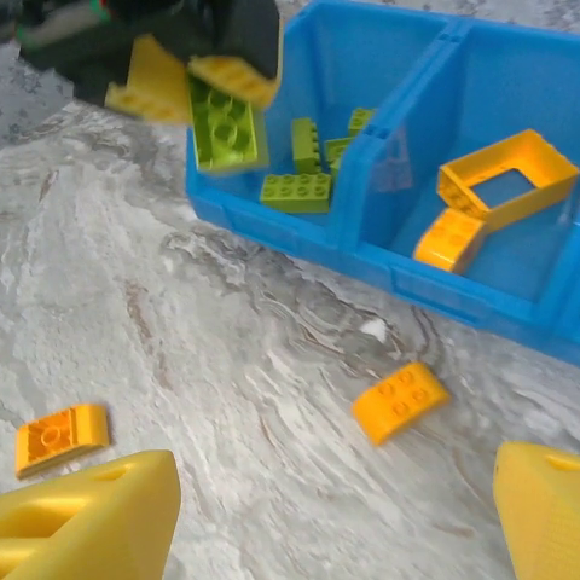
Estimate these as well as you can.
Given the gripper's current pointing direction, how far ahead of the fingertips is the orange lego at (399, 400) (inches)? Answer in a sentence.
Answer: The remaining forward travel before the fingers are even with the orange lego at (399, 400) is 7.2 inches.
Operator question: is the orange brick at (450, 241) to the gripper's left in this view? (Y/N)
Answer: N
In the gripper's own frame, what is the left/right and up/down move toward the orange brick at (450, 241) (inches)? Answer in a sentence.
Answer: In gripper coordinates, pointing the fingers straight at the orange brick at (450, 241) calls for a shift of 3.6 inches to the right and 1.8 inches down.
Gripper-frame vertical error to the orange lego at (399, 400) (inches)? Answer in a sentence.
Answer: The up/down move of the end effector in its own frame that lines it up with the orange lego at (399, 400) is 5.0 inches down.
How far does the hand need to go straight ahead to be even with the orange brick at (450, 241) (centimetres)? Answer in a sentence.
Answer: The remaining forward travel before the fingers are even with the orange brick at (450, 241) is 26.9 centimetres.
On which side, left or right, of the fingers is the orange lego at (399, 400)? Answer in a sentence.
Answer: From the hand's current position, the orange lego at (399, 400) is to the right.
